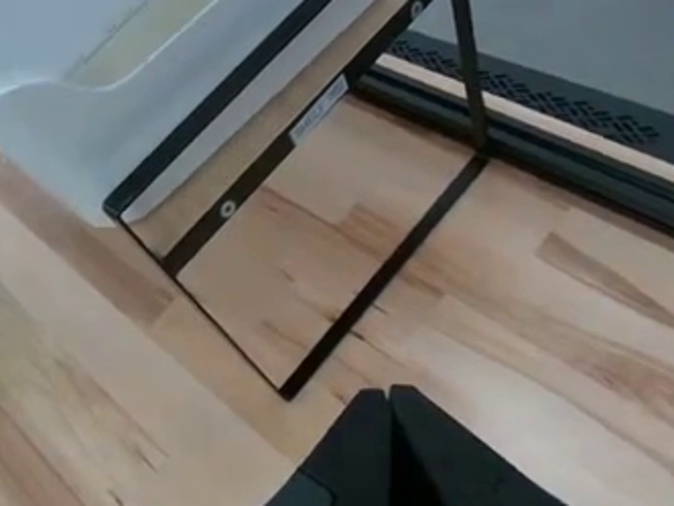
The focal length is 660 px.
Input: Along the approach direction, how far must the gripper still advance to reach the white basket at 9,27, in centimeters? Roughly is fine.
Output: approx. 15 centimeters
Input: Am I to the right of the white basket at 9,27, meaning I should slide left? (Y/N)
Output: Y
